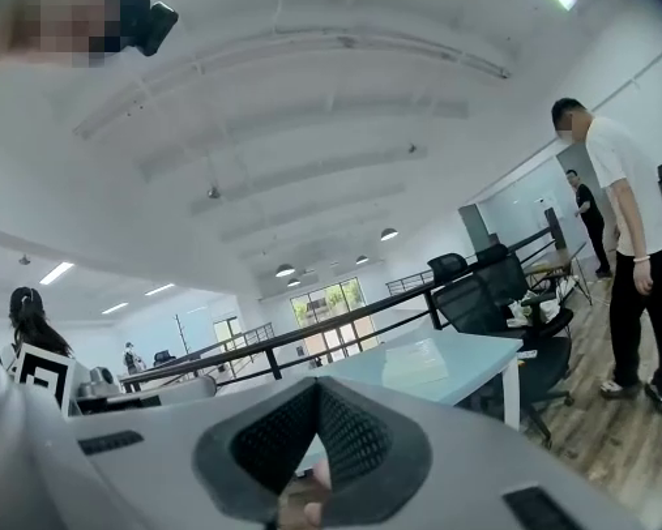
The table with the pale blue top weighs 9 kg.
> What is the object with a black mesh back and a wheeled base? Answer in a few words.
An office chair.
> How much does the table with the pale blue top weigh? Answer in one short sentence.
It weighs 9 kg.
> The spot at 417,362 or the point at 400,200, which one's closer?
The spot at 417,362
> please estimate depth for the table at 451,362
0.71 metres
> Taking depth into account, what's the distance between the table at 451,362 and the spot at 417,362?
0.16 metres
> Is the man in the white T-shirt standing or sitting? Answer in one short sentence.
He is standing.
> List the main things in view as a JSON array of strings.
["table", "office chairs", "railing", "people", "ceiling lights", "windows", "wood-look floor", "black-and-white square marker", "gripper"]
